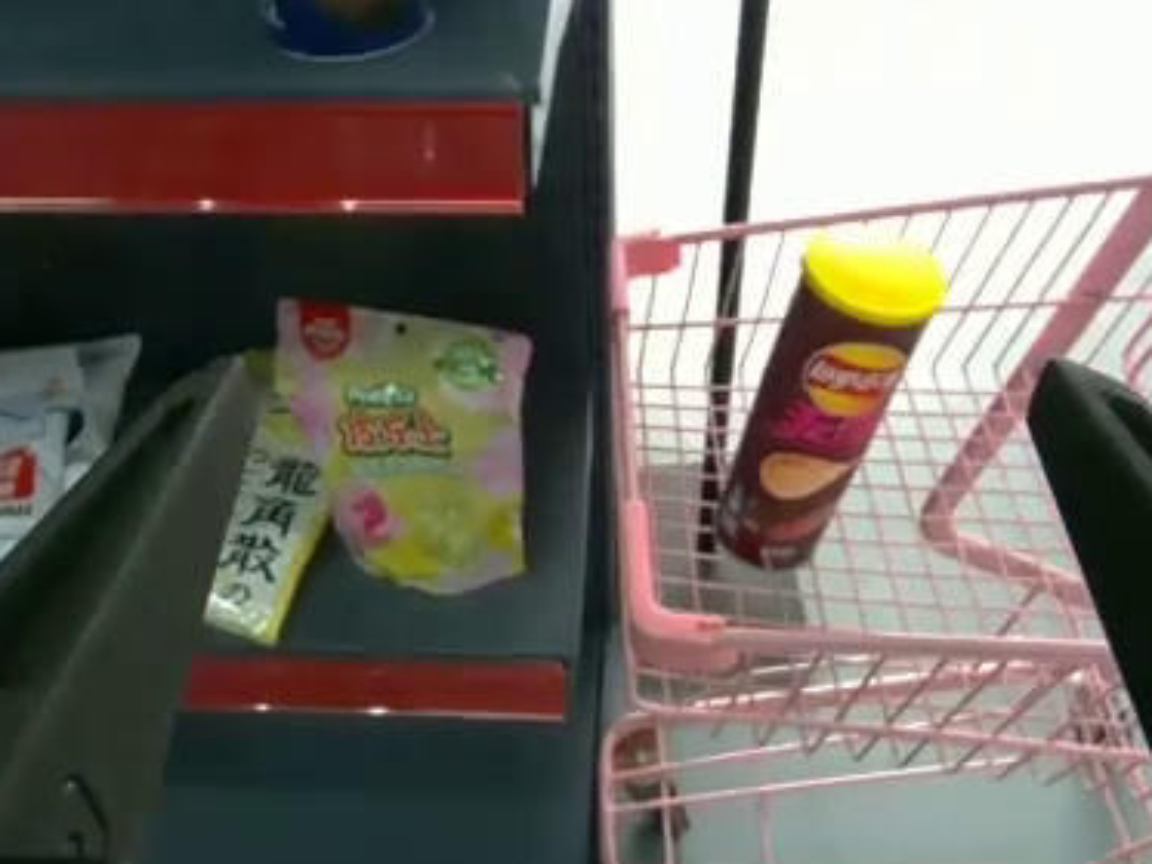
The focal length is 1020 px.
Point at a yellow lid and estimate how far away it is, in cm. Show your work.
Position in the image: (875, 276)
Opposite edges: (805, 263), (944, 294)
Size in pixels = sqrt((944 - 805)^2 + (294 - 263)^2) = 142 px
Real size: about 6.7 cm
Depth = focal length * real size / size in pixels = 1020 * 6.7 / 142 = 48.1 cm
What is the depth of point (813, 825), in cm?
112.0
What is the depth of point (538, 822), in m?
1.005
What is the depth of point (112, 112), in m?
0.385
